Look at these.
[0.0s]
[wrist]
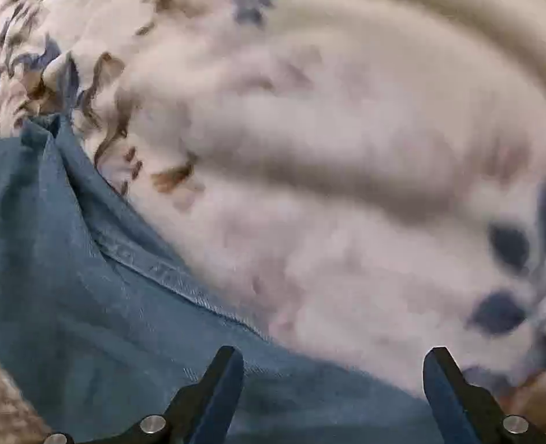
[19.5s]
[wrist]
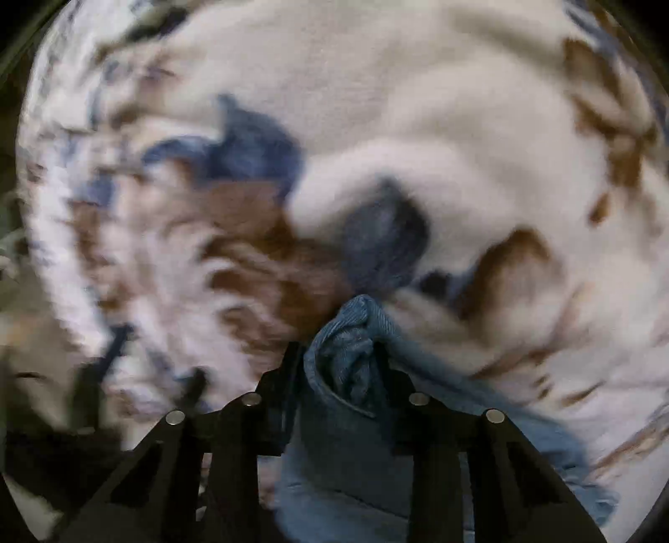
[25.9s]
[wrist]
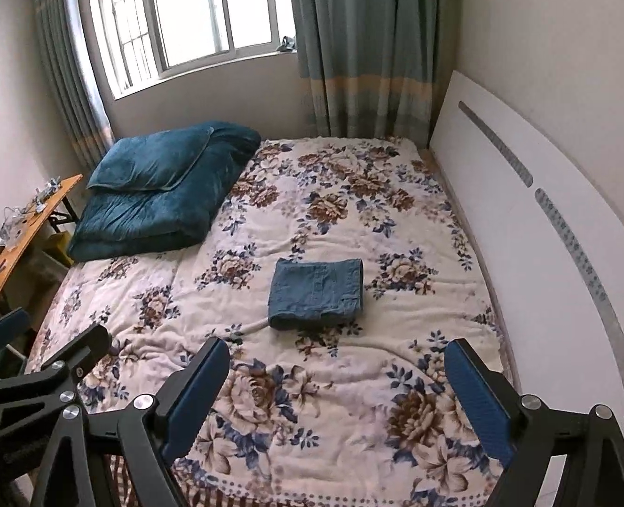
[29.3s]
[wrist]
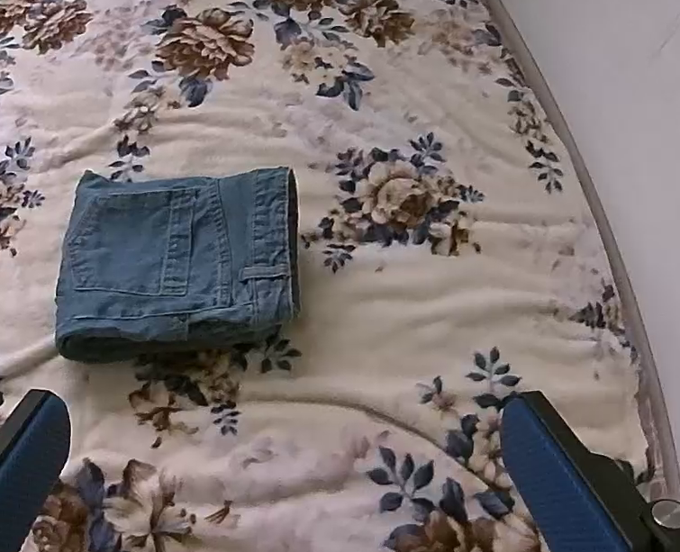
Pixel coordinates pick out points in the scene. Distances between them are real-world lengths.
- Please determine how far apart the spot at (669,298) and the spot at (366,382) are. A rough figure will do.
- 41 cm
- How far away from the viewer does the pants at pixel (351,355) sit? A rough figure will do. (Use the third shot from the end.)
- 10 cm
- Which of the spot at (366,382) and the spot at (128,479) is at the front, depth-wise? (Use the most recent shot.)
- the spot at (128,479)
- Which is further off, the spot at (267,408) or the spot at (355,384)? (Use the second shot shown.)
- the spot at (355,384)
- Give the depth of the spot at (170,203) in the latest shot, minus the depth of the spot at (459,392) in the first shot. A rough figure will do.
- 54 cm
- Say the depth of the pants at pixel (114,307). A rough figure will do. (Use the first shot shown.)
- 17 cm
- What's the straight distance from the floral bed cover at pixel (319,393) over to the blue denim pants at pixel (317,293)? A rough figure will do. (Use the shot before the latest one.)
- 28 cm
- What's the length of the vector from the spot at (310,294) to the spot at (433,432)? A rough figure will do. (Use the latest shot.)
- 21 cm
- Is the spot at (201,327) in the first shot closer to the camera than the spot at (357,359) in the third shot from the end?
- no
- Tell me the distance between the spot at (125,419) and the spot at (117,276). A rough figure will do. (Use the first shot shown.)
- 8 cm
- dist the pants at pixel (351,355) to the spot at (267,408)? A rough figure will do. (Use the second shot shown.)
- 4 cm
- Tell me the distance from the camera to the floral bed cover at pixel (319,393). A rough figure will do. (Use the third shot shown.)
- 67 cm
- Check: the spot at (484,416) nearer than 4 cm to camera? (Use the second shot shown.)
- no
